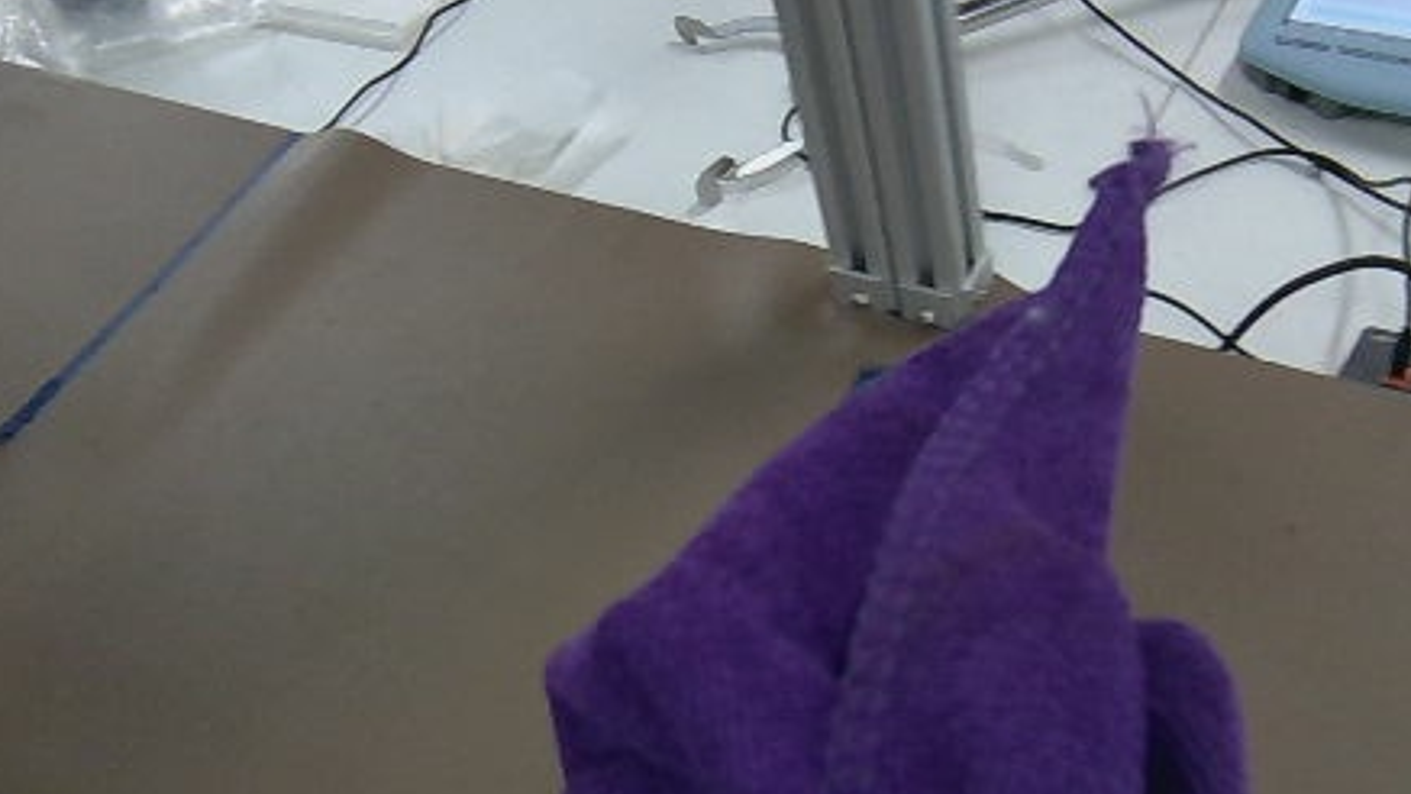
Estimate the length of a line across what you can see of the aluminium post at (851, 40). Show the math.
Actual size ≈ 6.8 cm
Edge pixels: (782, 50), (958, 27)
Apparent size = √((958 - 782)² + (50 - 27)²) = 177 px
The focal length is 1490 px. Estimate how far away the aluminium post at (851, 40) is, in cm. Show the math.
Distance = focal length × actual size / apparent size = 1490 × 6.8 / 177 = 57.2 cm
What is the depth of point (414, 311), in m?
0.738
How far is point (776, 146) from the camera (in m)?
0.921
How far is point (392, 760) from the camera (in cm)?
58.3
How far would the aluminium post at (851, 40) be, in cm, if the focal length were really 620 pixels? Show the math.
Distance = focal length × actual size / apparent size = 620 × 6.8 / 177 = 23.8 cm
